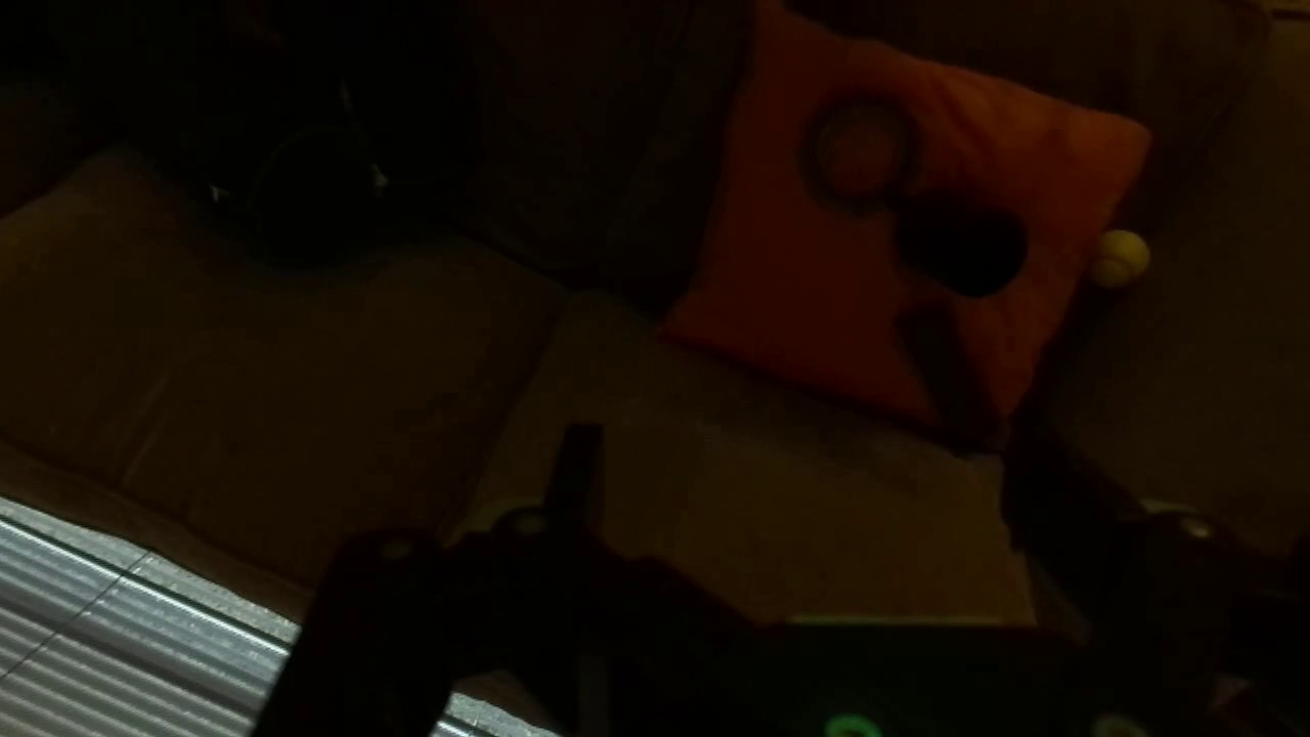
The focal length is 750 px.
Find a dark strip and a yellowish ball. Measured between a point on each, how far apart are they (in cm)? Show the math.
Dark strip: pixel (948, 370), depth ≈ 82.0 cm
Yellowish ball: pixel (1123, 258), depth ≈ 78.2 cm
Offset across the image ≈ 20.4 cm
Depth offset = 82.0 - 78.2 = 3.8 cm
Total distance = sqrt(offset across the image^2 + depth offset^2) = sqrt(20.4^2 + 3.8^2) = 20.8 cm
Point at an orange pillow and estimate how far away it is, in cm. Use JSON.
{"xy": [792, 267], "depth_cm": 80.9}
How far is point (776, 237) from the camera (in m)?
0.805
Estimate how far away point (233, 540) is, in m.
0.714
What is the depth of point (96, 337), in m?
0.784
